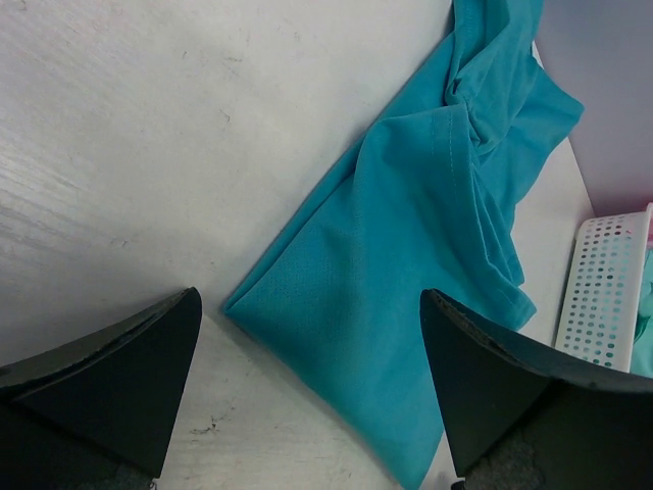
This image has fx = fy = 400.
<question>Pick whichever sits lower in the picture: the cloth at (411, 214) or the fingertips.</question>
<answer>the fingertips</answer>
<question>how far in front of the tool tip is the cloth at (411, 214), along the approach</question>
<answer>7.3 cm</answer>
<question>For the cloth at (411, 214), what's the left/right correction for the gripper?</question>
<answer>right 5.2 cm</answer>
